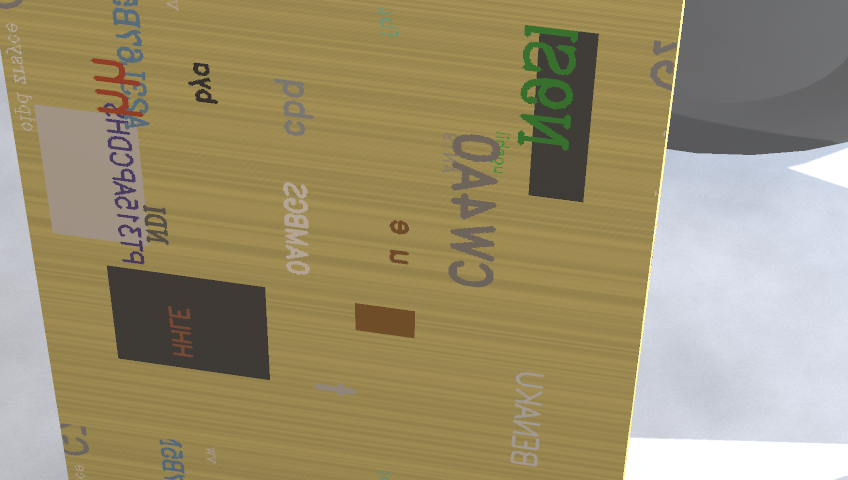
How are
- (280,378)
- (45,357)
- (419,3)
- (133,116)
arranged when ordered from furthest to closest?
(45,357) > (280,378) > (133,116) > (419,3)

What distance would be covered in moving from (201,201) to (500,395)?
0.361 ft

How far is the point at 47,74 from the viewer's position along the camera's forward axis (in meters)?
0.554

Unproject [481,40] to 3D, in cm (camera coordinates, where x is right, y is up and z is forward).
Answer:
(1.5, 5.2, 51.9)

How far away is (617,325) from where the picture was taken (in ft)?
1.899

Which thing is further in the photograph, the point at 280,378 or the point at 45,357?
the point at 45,357

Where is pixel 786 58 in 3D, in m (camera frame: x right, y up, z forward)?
(0.163, 0.082, 0.897)

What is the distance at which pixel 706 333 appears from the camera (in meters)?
0.772

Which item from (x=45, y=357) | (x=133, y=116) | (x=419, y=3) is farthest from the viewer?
(x=45, y=357)

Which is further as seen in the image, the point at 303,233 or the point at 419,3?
the point at 303,233

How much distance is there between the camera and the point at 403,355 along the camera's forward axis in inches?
23.75

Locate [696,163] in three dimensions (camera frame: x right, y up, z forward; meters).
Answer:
(0.116, 0.033, 0.848)

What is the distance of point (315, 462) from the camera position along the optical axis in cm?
64.4

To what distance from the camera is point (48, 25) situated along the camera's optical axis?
0.542 meters

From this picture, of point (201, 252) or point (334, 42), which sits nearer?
point (334, 42)

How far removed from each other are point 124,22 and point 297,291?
103 mm

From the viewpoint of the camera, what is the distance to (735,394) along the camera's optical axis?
74.8 cm

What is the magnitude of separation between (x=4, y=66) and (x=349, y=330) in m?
0.129

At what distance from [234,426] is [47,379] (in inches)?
5.35

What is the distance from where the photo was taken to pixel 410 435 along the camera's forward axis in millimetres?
627

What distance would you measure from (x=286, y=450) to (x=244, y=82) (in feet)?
0.489

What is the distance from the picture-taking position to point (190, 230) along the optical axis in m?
0.584

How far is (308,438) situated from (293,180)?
0.108 m
